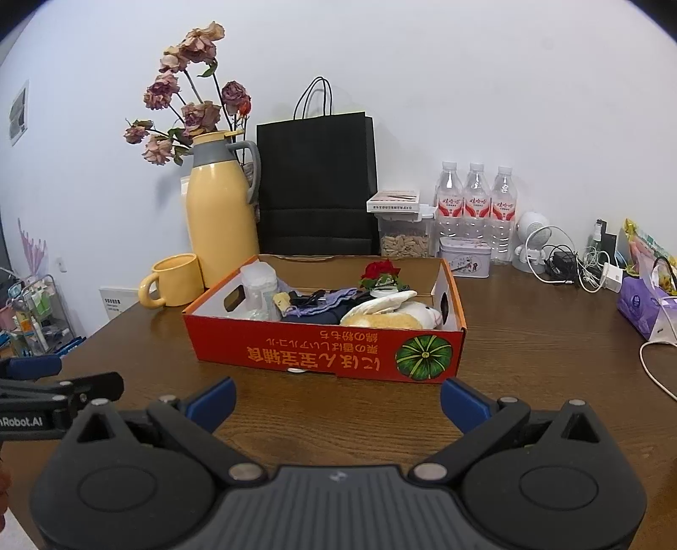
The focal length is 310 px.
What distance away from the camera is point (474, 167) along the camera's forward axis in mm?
589

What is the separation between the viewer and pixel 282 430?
0.281 meters

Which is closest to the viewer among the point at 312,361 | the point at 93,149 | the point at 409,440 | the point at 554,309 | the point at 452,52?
the point at 409,440

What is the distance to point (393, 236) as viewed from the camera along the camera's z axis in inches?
24.05

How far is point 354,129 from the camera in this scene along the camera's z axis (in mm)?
541

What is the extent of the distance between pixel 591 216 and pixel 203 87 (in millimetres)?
1077

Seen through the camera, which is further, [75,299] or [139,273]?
[75,299]

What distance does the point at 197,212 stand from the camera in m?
0.539

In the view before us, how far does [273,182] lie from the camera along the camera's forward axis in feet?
2.110

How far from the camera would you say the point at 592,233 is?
58.3cm

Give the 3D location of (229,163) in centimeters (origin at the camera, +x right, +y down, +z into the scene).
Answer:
(-21.0, -26.9, 53.3)

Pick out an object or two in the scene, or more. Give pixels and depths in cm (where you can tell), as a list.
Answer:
- seed jar (404,233): 60.1 cm
- yellow-white plush (394,317): 34.7 cm
- purple tissue pack (639,307)
- red cardboard box (322,351): 33.3 cm

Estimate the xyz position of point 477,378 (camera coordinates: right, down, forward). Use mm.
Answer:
(157, 84, 328)

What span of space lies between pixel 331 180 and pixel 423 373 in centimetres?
44.4

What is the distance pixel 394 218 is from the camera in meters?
0.578

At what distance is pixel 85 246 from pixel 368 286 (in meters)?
1.354

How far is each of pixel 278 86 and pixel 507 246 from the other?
0.670 m

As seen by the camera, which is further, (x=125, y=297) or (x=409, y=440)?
(x=125, y=297)
